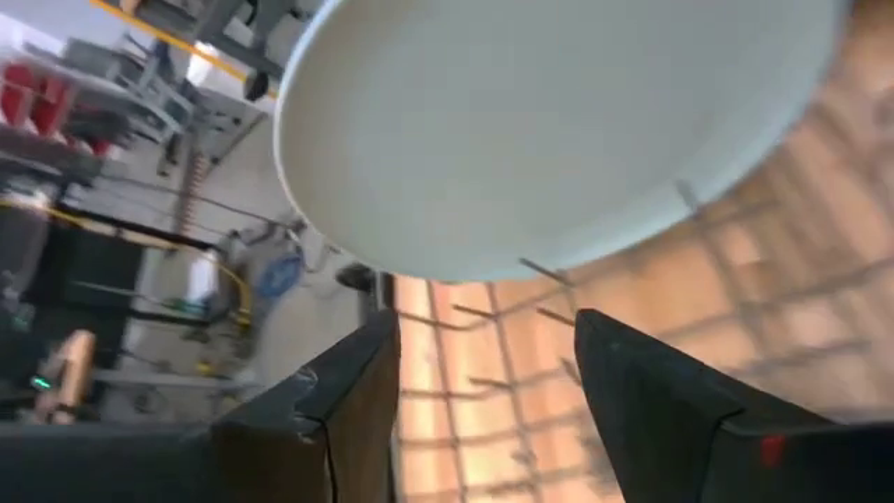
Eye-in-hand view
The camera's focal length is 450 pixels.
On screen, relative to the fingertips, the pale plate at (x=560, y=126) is higher.
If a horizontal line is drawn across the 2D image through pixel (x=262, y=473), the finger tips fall above it.
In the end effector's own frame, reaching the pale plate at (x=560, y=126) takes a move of 4.5 cm right, 3.9 cm up and 13.9 cm forward.
